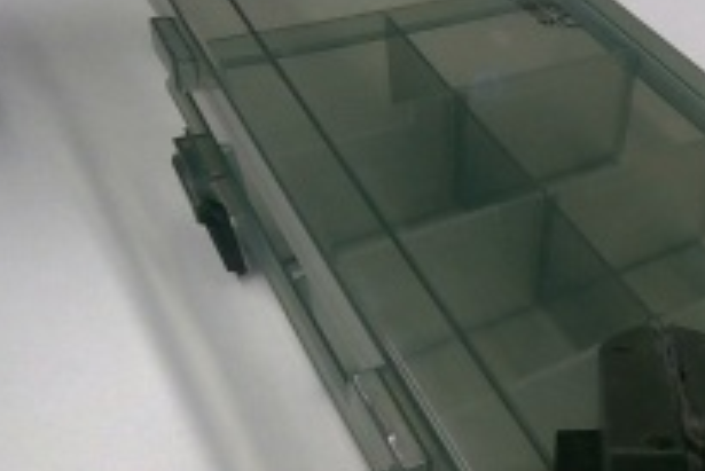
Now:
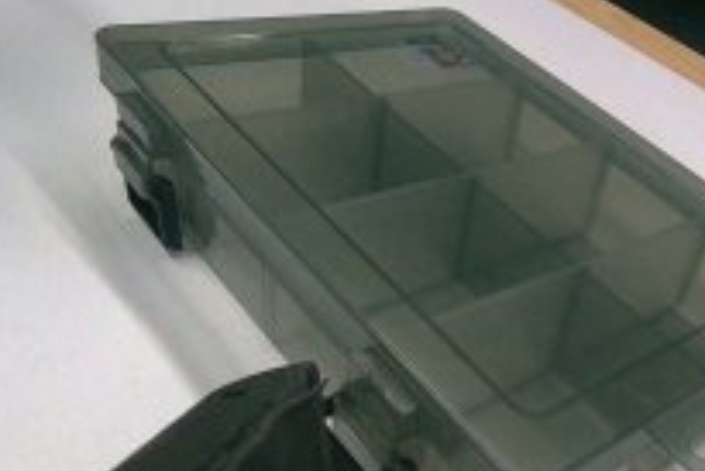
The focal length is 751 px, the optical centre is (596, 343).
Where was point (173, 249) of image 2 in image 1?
[233, 268]
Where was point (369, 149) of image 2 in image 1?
[450, 149]
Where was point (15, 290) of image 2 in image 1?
[82, 320]
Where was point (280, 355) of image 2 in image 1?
[330, 403]
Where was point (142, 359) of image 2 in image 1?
[192, 404]
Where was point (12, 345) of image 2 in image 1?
[69, 386]
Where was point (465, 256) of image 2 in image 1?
[548, 282]
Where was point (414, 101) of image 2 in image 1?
[501, 90]
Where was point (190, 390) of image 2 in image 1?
[235, 442]
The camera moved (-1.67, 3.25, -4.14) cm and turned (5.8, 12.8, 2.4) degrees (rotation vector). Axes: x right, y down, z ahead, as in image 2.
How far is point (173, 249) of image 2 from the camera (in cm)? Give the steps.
In image 1: (233, 268)
Lens distortion: small
With the camera's turn undone = (233, 268) rotated by (-5.8, -12.8, -2.4) degrees = (-3, 360)
Disparity in x = -3 - 173 = -176 px
Pixels from centre = -3 - 596 = -599 px
Depth = (focal length * move right - pixels from centre * move ahead) / disparity = (751 * (-1.67) - (-599) * (-4.14)) / (-176) = (-1254.17 - 2479.86) / (-176) = -3734.03 / (-176) = 21.2 cm
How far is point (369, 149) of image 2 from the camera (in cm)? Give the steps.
In image 1: (450, 149)
Lens distortion: small
With the camera's turn undone = (450, 149) rotated by (-5.8, -12.8, -2.4) degrees = (263, 228)
Disparity in x = 263 - 369 = -106 px
Pixels from centre = 263 - 596 = -333 px
Depth = (focal length * move right - pixels from centre * move ahead) / disparity = (751 * (-1.67) - (-333) * (-4.14)) / (-106) = (-1254.17 - 1378.62) / (-106) = -2632.79 / (-106) = 24.8 cm
